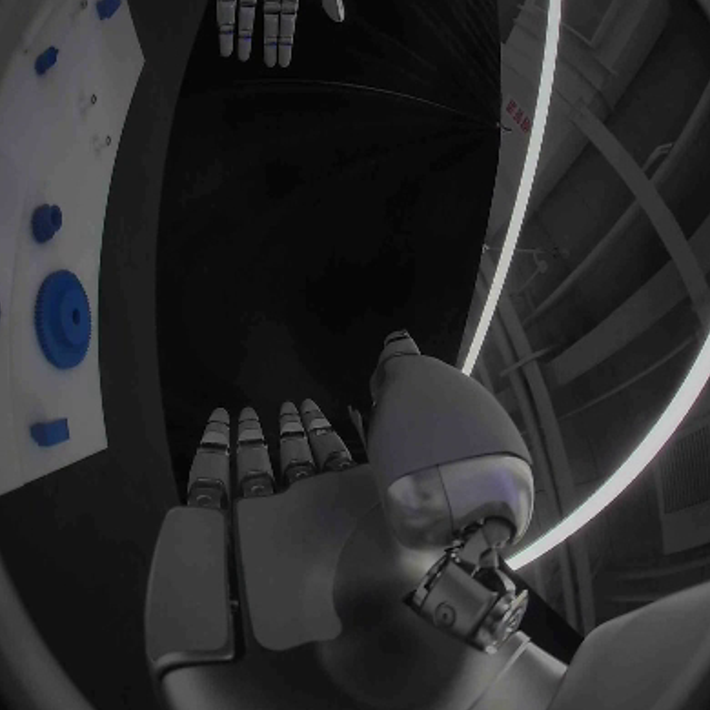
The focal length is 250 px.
**Taking depth into account, what's the distance between pixel (152, 381) and pixel (150, 457)?**
8.5 centimeters

**Which one is less deep in the scene, pixel (175, 97) or pixel (406, 148)?**
Pixel (175, 97)

**how much farther is pixel (359, 139) compared to pixel (148, 243)**
24.6 centimeters

